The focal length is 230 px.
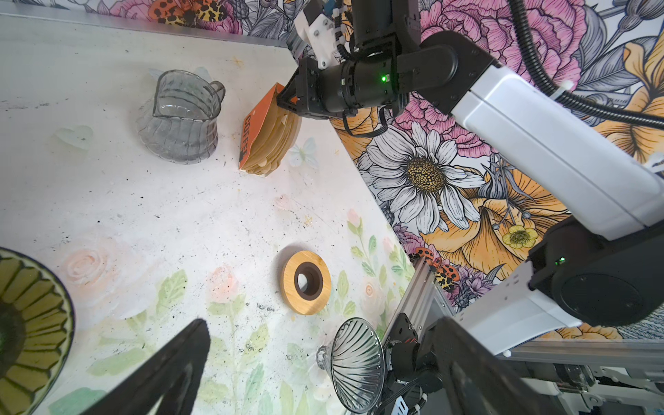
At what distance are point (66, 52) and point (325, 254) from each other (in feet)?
1.618

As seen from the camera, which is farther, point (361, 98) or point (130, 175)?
point (130, 175)

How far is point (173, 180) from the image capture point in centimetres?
35.2

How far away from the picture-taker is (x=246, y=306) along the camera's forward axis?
1.152 ft

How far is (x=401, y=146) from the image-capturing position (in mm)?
647

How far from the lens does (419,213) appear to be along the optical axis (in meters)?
0.682

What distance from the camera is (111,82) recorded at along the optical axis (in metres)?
0.347

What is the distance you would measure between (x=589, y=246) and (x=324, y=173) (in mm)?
441

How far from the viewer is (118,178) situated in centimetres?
30.9

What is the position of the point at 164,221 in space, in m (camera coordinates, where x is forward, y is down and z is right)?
(0.324, 0.028, -0.221)

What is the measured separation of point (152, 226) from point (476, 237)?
702 millimetres

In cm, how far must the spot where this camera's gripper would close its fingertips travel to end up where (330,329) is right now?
37.2

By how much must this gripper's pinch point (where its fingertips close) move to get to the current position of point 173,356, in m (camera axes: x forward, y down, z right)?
(-0.019, -0.004, -0.047)

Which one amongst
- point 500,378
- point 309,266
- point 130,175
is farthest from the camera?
point 309,266

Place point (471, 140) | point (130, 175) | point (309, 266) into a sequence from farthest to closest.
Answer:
point (471, 140), point (309, 266), point (130, 175)

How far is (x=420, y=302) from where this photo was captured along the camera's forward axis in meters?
0.626

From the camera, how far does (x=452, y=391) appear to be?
0.284ft

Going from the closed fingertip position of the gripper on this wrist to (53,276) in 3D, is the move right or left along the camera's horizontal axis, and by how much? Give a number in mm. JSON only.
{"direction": "left", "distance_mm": 148}

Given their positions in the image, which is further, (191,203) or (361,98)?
(191,203)

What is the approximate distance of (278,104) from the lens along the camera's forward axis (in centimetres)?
38.8

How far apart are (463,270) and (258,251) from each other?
1.924 ft

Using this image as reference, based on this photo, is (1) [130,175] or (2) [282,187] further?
(2) [282,187]

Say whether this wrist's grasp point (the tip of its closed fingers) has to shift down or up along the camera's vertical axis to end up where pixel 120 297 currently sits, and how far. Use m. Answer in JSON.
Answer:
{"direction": "down", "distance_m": 0.055}

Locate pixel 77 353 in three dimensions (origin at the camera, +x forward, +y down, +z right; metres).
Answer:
(0.236, 0.146, -0.248)

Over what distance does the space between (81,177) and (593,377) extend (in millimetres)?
1116

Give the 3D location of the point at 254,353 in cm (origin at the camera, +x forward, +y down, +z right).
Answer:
(33.5, 20.7, -9.9)

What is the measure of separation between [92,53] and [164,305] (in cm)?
36.1
